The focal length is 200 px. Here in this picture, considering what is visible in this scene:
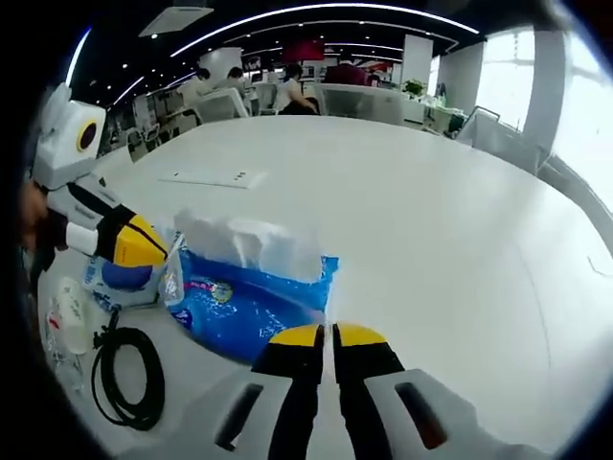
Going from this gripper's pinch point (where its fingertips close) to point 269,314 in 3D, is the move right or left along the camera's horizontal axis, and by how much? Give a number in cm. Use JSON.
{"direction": "left", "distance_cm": 5.0}

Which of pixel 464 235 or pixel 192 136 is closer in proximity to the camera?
pixel 464 235

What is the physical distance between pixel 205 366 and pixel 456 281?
0.867 feet

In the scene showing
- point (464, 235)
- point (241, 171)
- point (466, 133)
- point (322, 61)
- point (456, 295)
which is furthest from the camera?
point (322, 61)

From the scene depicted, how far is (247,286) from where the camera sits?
0.449 ft

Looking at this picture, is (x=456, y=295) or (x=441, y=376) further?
(x=456, y=295)

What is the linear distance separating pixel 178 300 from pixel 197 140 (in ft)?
2.361

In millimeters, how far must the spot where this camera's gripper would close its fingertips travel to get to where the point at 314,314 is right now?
18

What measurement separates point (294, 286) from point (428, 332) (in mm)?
128

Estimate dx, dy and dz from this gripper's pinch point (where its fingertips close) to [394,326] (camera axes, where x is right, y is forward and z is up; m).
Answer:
(0.051, 0.030, -0.025)

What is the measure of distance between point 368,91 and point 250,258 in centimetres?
94.3

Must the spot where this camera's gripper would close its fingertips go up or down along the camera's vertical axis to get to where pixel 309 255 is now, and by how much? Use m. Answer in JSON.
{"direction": "up", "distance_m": 0.041}

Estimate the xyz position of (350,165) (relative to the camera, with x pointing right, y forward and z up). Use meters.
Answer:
(0.052, 0.382, 0.136)

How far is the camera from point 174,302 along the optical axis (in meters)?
0.131

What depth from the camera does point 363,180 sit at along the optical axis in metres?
0.338

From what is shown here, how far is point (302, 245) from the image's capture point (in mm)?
134

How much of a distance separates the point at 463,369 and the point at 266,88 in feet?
11.595

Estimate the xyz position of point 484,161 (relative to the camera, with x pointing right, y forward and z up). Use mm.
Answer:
(578, 526, 263)

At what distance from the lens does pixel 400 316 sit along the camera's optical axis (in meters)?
0.164

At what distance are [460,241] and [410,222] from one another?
0.257 feet

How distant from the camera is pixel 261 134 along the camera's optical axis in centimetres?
56.4

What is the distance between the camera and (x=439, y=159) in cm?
45.5

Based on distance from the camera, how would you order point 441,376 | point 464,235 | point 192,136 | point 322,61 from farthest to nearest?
point 322,61 > point 192,136 > point 464,235 > point 441,376

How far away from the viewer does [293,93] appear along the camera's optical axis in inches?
84.45

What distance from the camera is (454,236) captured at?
0.241 meters

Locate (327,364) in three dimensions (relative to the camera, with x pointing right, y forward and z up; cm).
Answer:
(0.3, 13.2, -10.0)

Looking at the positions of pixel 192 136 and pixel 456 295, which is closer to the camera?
pixel 456 295
